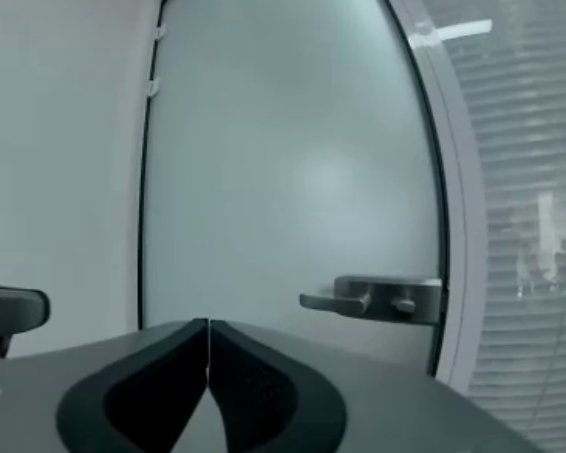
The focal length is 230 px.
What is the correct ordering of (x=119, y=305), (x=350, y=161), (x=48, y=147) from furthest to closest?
1. (x=119, y=305)
2. (x=48, y=147)
3. (x=350, y=161)

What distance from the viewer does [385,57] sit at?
13.63 inches

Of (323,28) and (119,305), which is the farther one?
(119,305)

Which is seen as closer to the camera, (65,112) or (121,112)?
(65,112)

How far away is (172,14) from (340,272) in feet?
3.766

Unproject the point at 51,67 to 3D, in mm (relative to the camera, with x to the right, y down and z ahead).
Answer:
(-832, -622, 481)

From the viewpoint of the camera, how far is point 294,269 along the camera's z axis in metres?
0.439

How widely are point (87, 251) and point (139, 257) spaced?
0.199 m

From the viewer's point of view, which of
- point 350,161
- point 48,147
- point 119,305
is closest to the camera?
point 350,161

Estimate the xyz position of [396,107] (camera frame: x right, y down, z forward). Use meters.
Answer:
(0.188, -0.181, 0.347)

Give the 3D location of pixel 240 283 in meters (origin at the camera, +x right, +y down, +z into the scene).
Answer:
(-0.089, 0.127, 0.504)

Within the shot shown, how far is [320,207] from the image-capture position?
0.417 metres

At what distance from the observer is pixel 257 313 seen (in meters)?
0.479

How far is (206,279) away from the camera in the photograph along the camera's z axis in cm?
55.9

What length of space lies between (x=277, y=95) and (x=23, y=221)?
86.3 cm

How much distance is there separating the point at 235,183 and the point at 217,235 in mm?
135

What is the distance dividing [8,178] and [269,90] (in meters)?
0.857

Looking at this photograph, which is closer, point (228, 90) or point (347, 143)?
point (347, 143)

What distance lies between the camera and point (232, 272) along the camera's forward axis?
0.515 m

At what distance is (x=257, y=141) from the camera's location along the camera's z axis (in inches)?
19.01

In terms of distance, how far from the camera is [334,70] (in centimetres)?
39.3

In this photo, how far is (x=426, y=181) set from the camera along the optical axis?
33.2cm

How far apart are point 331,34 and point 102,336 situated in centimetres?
114.0
